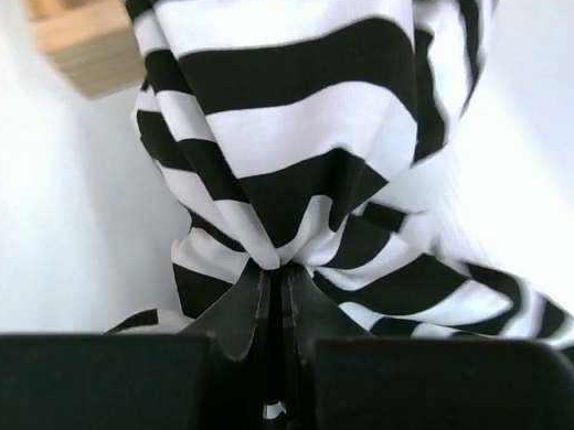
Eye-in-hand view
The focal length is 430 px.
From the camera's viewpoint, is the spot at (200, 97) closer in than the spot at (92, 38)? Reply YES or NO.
YES.
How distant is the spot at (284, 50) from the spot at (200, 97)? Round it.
About 3 cm apart.
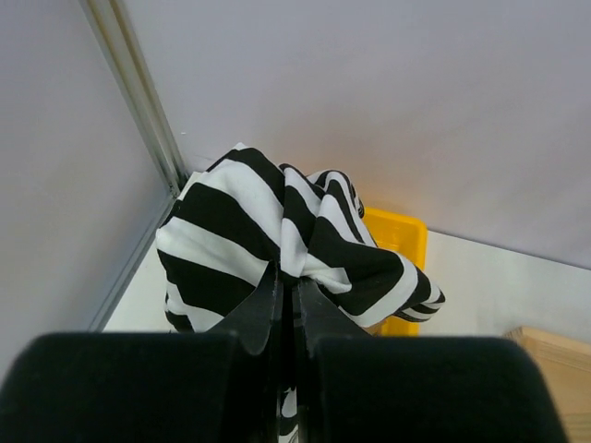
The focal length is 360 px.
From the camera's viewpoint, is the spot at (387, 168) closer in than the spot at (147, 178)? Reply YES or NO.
YES.
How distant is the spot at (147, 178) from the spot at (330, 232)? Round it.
About 48 cm apart.
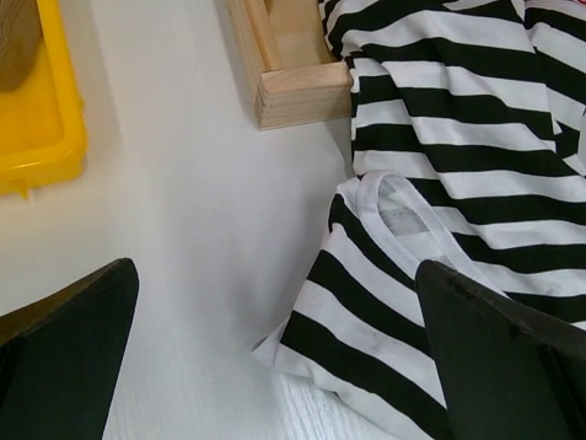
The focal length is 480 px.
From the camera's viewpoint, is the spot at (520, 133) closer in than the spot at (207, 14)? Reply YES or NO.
YES.
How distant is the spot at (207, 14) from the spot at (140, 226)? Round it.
About 18 cm apart.
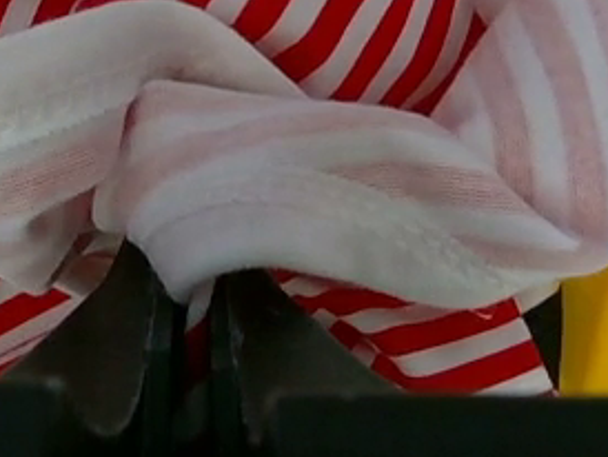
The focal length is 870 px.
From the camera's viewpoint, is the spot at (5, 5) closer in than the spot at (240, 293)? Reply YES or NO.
NO.
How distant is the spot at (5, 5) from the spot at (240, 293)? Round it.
About 6 cm apart.
